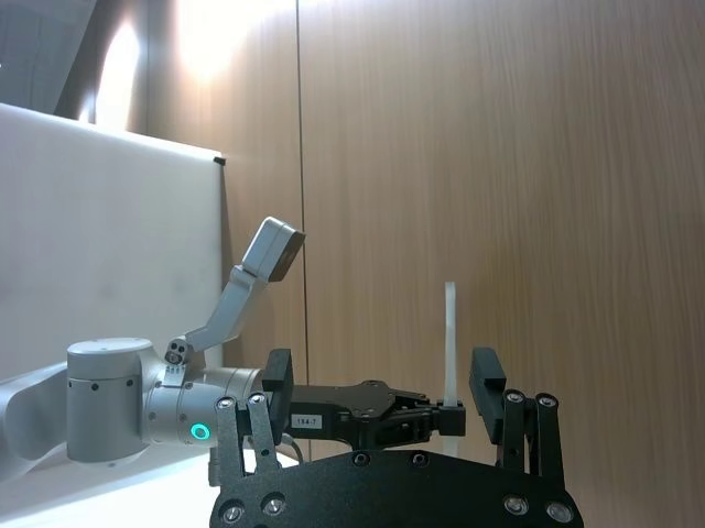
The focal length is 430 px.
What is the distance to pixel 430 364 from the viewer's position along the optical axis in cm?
59.2

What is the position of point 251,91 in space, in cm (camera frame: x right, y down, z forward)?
(-24.2, -40.8, 101.6)

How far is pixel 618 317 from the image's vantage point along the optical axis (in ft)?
1.373

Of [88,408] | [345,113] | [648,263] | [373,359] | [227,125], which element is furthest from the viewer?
[227,125]

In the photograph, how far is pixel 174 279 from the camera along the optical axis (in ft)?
3.394

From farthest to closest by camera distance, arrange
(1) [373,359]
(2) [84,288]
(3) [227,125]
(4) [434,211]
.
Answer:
1. (3) [227,125]
2. (2) [84,288]
3. (1) [373,359]
4. (4) [434,211]

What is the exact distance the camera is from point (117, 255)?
949 mm

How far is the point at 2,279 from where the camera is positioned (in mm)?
800

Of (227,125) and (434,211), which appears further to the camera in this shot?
(227,125)

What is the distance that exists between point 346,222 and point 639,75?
450mm

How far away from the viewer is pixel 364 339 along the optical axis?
2.288ft

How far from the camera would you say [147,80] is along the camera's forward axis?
169.8 cm

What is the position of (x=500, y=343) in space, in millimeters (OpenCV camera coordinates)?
(174, 94, 514)

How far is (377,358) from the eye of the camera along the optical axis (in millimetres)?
673

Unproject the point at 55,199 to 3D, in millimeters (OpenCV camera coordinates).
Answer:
(-608, -132, 872)

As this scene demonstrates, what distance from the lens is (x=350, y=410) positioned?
0.283m

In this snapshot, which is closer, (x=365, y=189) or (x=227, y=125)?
(x=365, y=189)

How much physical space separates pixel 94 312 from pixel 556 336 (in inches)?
34.92

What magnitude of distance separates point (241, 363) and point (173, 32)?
118.4 centimetres

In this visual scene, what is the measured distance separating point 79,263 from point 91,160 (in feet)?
0.742

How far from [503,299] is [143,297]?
809 mm

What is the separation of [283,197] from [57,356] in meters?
0.551

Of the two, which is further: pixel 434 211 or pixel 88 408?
pixel 434 211
